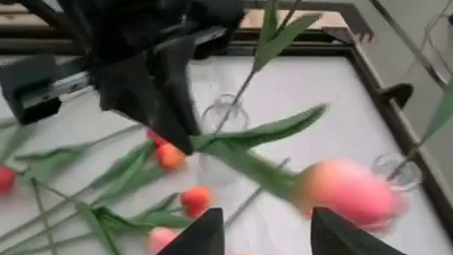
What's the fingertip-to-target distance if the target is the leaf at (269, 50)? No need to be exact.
11in.
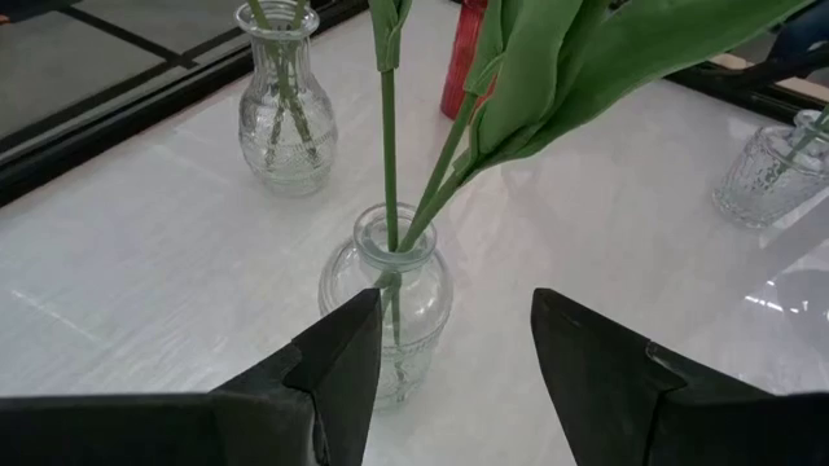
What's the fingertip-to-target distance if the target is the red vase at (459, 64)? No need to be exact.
14in.
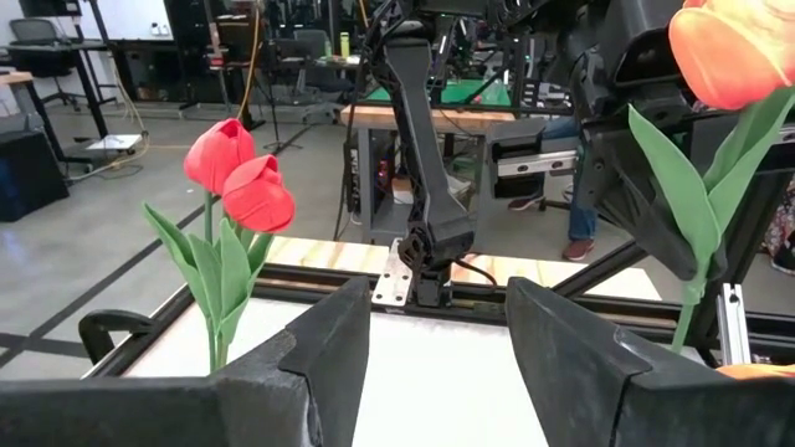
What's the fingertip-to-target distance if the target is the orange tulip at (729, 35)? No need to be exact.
7in.
